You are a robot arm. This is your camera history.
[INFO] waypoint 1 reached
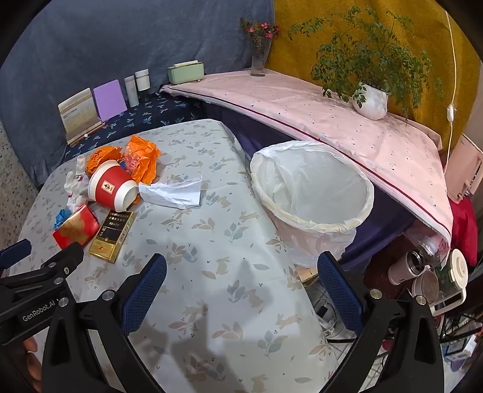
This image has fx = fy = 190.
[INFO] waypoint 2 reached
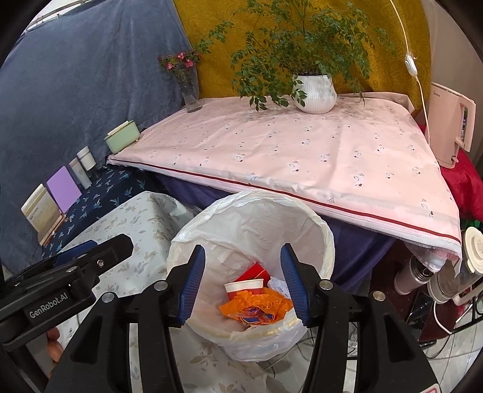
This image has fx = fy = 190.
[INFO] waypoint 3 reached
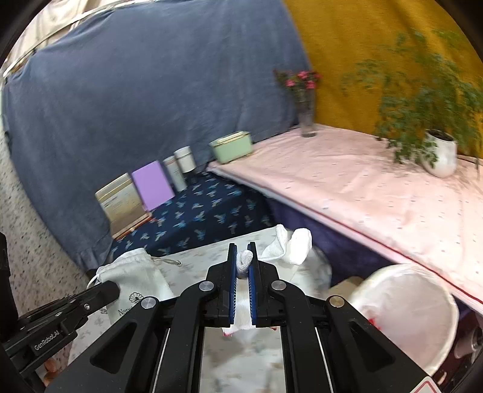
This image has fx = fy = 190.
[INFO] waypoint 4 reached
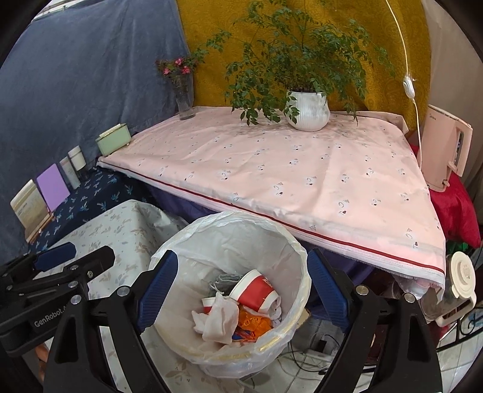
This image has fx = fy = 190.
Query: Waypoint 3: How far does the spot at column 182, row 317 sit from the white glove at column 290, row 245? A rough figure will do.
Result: 4 inches
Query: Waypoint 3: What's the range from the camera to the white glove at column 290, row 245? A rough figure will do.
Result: 6 inches
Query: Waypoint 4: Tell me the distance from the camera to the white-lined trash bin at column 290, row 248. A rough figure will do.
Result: 11 inches
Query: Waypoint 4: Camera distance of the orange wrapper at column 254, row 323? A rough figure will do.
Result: 13 inches
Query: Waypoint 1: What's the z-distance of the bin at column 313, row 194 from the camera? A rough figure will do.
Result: 19 inches
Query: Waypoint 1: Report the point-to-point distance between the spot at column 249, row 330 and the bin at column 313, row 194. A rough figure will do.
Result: 16 inches
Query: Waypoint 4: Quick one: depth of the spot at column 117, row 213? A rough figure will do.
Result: 17 inches
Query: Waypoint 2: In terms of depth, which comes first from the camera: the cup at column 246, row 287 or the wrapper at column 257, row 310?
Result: the wrapper
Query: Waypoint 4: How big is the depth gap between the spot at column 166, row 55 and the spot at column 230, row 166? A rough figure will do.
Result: 15 inches
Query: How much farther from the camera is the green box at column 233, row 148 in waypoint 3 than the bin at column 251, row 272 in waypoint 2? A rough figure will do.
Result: 17 inches
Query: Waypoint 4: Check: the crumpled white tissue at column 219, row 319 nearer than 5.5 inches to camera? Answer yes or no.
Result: no
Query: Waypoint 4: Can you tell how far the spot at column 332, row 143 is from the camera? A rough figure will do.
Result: 19 inches
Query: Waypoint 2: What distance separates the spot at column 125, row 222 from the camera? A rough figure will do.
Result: 16 inches
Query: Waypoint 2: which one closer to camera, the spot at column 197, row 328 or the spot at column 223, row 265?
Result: the spot at column 197, row 328
